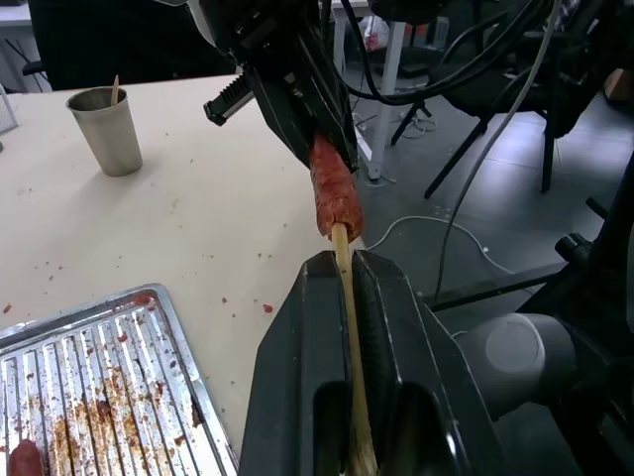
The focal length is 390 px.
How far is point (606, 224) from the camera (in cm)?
49.0
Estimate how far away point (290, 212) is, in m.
0.397
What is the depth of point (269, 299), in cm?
31.4
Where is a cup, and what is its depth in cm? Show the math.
Pixel: (106, 133)
Edge pixels: (93, 88), (115, 175)
Size in the image = √((115 - 93)² + (175 - 88)²) = 90 px
Actual size ≈ 9.6 cm
Depth = focal length × actual size / size in the image = 390 × 9.6 / 90 = 41.6 cm
